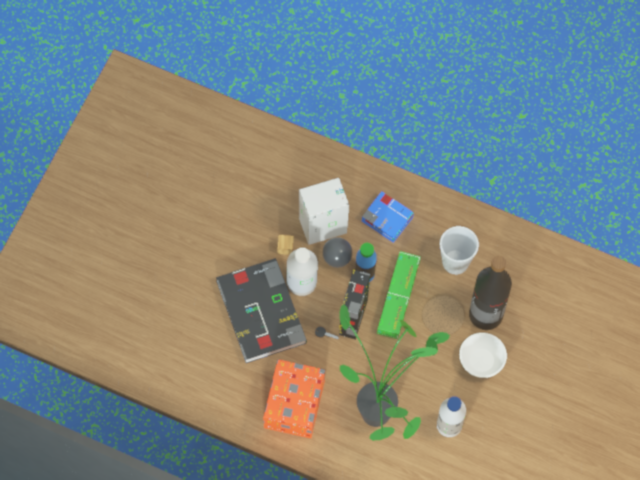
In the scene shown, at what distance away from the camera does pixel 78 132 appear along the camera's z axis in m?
4.694

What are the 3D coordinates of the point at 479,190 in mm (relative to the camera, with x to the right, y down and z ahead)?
(430, -134, 5597)

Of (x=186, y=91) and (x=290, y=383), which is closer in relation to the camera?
(x=290, y=383)

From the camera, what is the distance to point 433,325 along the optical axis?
452.2 centimetres

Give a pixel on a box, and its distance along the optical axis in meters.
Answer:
[387,216], 4.593 meters

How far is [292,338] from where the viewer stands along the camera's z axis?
4.487 meters

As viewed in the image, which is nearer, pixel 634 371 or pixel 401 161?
pixel 634 371

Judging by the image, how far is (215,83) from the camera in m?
5.711

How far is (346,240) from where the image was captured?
14.922 ft

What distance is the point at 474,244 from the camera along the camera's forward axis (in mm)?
4512

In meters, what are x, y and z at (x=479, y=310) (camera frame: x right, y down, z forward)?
(0.341, 0.151, 4.434)

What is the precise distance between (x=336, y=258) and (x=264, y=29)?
1416 mm

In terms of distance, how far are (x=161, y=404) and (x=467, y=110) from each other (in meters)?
1.612

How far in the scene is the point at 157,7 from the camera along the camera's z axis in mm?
5800

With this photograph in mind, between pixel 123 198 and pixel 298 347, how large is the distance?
52.6cm

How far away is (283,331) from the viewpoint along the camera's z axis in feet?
14.739

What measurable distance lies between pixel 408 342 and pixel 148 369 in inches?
22.29

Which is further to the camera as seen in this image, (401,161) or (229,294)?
(401,161)
